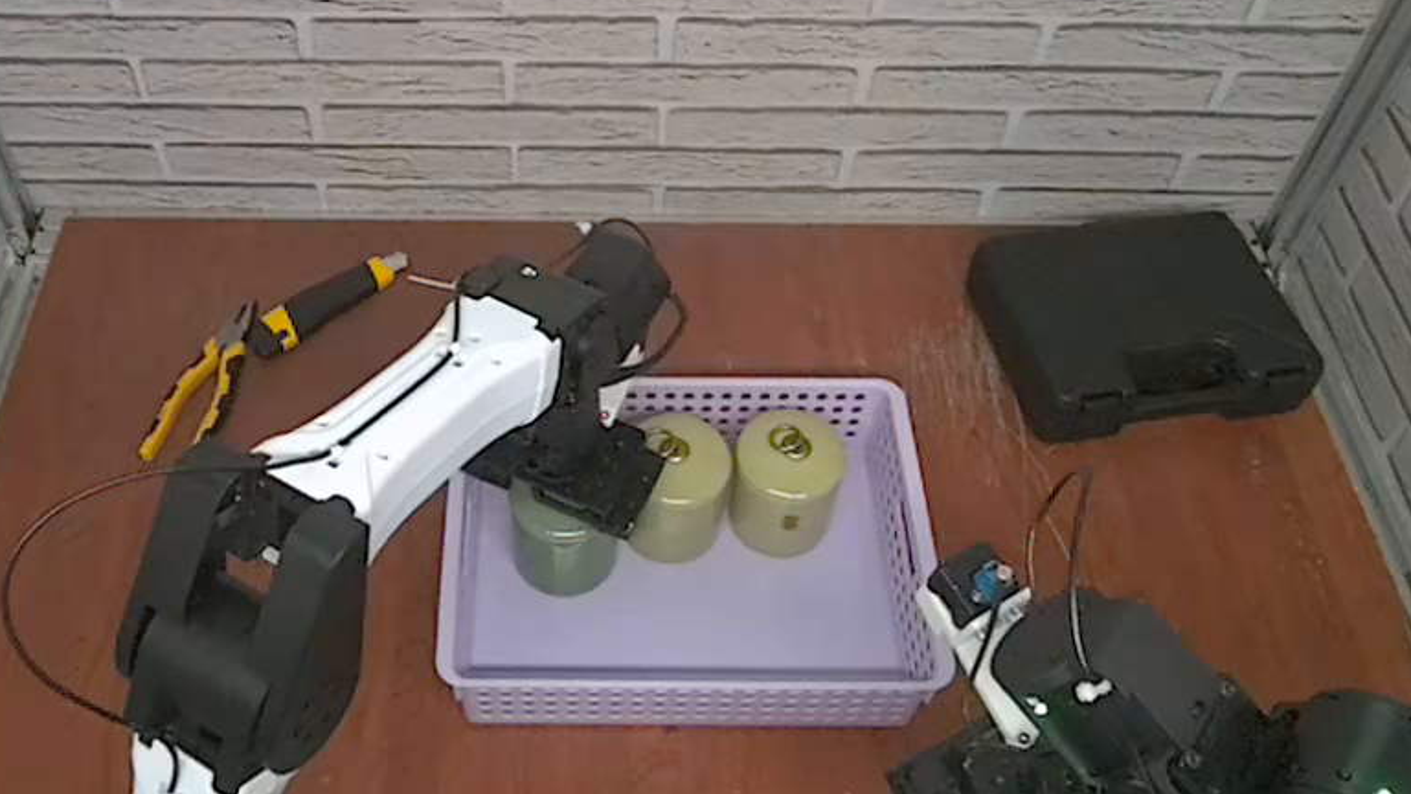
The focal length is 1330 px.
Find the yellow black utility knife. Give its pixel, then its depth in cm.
(280, 328), 112.9 cm
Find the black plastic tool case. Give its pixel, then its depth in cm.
(1149, 318), 108.8 cm
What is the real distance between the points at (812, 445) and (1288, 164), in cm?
58.8
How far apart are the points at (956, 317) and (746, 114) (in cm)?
25.5
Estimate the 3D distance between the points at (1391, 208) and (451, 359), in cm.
88.4
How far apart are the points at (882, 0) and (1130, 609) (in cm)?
68.5
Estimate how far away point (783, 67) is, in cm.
113.9
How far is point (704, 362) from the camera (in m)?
1.130
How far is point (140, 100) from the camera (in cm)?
116.6
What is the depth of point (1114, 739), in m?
0.531
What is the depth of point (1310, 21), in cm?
109.5
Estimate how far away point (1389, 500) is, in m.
1.110
